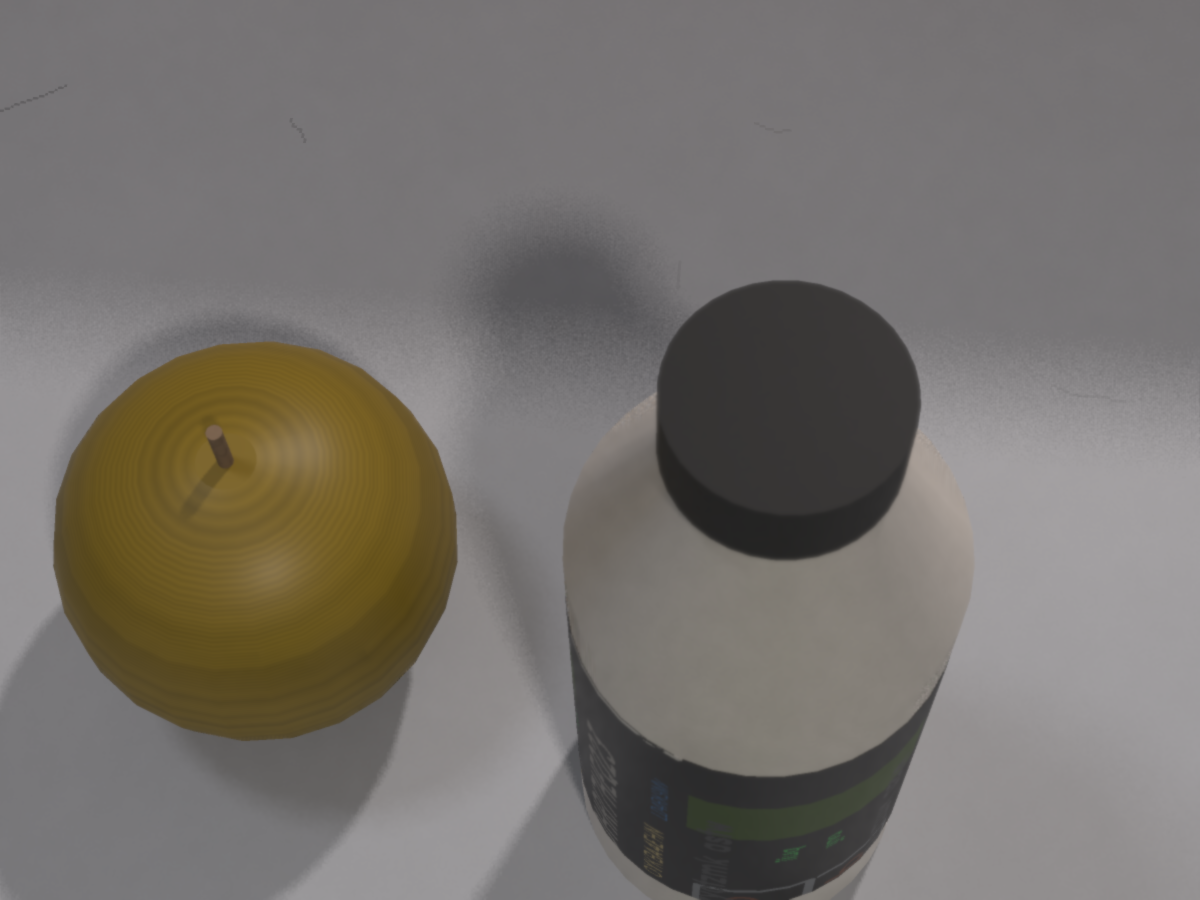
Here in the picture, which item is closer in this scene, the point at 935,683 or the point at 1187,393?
the point at 935,683

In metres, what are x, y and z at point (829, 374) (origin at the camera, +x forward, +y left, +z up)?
(0.243, -0.026, 0.009)

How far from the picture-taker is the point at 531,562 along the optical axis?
39.0 cm

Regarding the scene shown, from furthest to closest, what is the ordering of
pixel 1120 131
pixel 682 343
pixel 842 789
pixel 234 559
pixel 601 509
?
pixel 1120 131 → pixel 234 559 → pixel 842 789 → pixel 601 509 → pixel 682 343

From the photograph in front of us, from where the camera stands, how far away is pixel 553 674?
14.97 inches

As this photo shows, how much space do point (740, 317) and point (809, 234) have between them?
0.578ft

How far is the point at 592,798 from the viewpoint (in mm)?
348

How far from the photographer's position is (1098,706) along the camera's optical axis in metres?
0.376

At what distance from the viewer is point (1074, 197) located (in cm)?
42.1

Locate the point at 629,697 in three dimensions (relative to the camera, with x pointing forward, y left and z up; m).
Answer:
(0.276, -0.004, -0.032)

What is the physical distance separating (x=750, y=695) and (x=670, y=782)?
1.41 inches

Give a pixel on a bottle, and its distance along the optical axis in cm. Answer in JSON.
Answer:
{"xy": [761, 600], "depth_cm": 25.5}

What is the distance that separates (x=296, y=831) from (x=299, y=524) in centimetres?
6.8

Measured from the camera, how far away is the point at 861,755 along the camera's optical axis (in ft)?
0.932

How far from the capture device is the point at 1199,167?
0.424 m

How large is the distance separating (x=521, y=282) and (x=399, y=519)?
0.090 m

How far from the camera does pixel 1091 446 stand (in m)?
0.398

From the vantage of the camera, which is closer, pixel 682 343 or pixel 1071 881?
pixel 682 343
